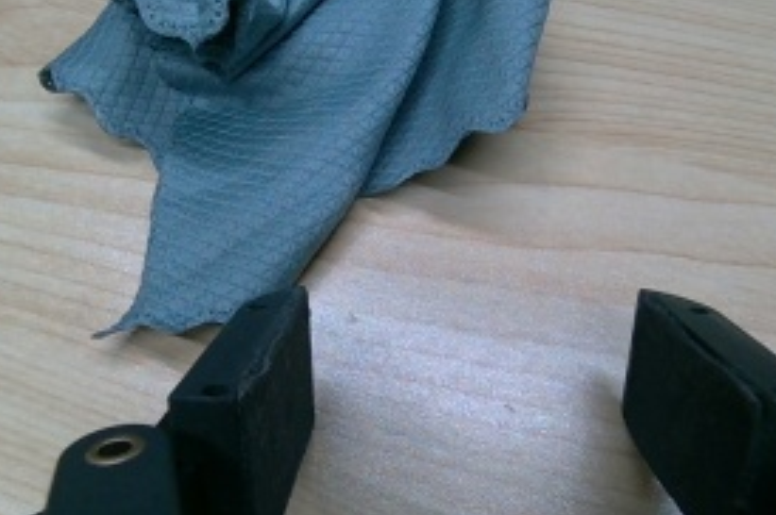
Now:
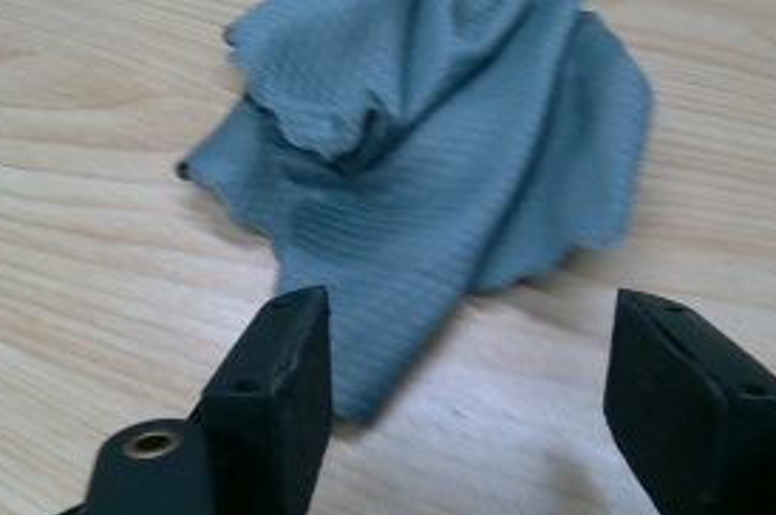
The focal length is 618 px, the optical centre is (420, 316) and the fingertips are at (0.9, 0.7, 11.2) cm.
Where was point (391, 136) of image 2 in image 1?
[275, 30]
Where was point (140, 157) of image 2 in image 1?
[5, 71]
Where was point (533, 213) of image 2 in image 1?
[429, 106]
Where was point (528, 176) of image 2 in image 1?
[421, 67]
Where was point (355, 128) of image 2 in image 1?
[219, 8]
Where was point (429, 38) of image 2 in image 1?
out of view
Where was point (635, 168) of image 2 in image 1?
[534, 49]
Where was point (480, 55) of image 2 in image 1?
out of view
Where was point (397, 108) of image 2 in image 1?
out of view
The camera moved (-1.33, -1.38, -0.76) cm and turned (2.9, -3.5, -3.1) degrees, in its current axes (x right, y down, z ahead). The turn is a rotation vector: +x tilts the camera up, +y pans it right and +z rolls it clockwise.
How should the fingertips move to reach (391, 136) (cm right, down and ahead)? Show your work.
In image 1: (275, 30)
Lens distortion: small
Without the rotation = (275, 30) rotated by (-2.9, 3.5, 3.1) degrees = (331, 64)
Parallax in y = 64 − 136 = -72 px
Pixels from centre = 64 − 316 = -252 px
Depth = (focal length × move down − pixels from centre × move ahead) ÷ parallax = (618 × (-1.38) − (-252) × (-0.76)) ÷ (-72) = (-852.84 − 191.52) ÷ (-72) = -1044.36 ÷ (-72) = 14.5 cm
Right of the camera = (x − centre x) × depth ÷ focal length = (391 − 420) × 14.5 ÷ 618 = -0.7 cm
Down from the camera = (y − centre y) × depth ÷ focal length = (136 − 316) × 14.5 ÷ 618 = -4.2 cm
Offset = (right, down, depth) − fingertips = (-0.7, -4.2, 14.5) − (0.9, 0.7, 11.2) = (-1.6, -4.9, 3.3) cm
Between the fingers? no
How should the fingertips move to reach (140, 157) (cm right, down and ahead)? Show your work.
In image 1: (5, 71)
Lens distortion: small
Without the rotation = (5, 71) rotated by (-2.9, 3.5, 3.1) degrees = (77, 95)
Parallax in x = 77 − 140 = -63 px
Pixels from centre = 77 − 420 = -343 px
Depth = (focal length × move right − pixels from centre × move ahead) ÷ parallax = (618 × (-1.33) − (-343) × (-0.76)) ÷ (-63) = (-821.94 − 260.68) ÷ (-63) = -1082.62 ÷ (-63) = 17.2 cm
Right of the camera = (x − centre x) × depth ÷ focal length = (140 − 420) × 17.2 ÷ 618 = -7.8 cm
Down from the camera = (y − centre y) × depth ÷ focal length = (157 − 316) × 17.2 ÷ 618 = -4.4 cm
Offset = (right, down, depth) − fingertips = (-7.8, -4.4, 17.2) − (0.9, 0.7, 11.2) = (-8.7, -5.1, 6.0) cm
Between the fingers? no
